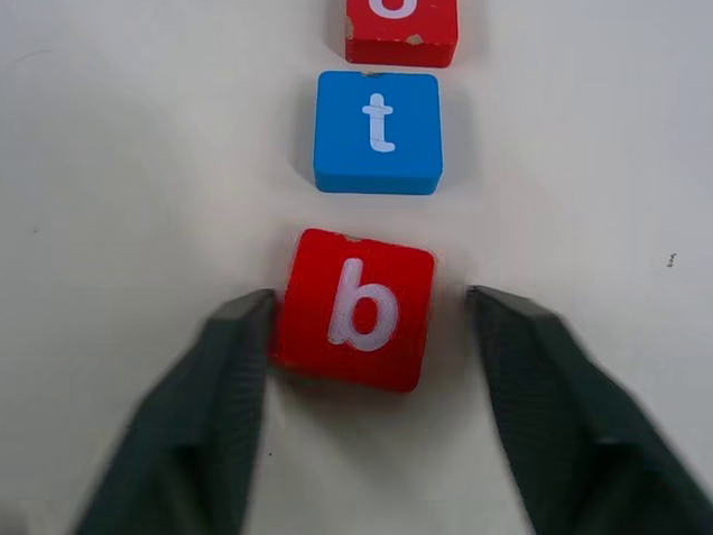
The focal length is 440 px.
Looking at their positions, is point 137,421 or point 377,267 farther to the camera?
point 377,267

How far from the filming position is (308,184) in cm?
11.5

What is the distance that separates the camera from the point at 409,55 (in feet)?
0.391

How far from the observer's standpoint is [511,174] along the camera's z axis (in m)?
0.116

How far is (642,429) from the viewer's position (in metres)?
0.064

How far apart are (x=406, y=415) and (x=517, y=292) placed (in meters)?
0.040

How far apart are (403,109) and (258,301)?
2.30 inches

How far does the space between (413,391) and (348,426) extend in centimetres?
1.6

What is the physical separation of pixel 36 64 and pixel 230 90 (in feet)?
0.186

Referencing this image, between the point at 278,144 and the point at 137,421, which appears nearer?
the point at 137,421

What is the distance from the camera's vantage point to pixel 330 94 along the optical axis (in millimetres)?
109

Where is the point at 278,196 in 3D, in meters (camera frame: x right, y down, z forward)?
(-0.020, -0.018, 0.113)

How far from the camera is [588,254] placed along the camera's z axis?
11.1cm

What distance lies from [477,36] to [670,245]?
0.078 meters

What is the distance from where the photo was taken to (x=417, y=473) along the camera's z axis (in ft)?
0.308

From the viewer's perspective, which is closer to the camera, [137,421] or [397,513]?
[137,421]

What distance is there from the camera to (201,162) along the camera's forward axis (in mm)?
115

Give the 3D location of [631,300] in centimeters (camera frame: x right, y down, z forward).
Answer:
(6.7, 0.8, 10.8)

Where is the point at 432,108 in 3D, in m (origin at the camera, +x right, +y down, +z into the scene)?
(0.019, -0.039, 0.109)

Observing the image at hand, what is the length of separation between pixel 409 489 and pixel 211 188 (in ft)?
0.280

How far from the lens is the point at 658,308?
0.108 meters
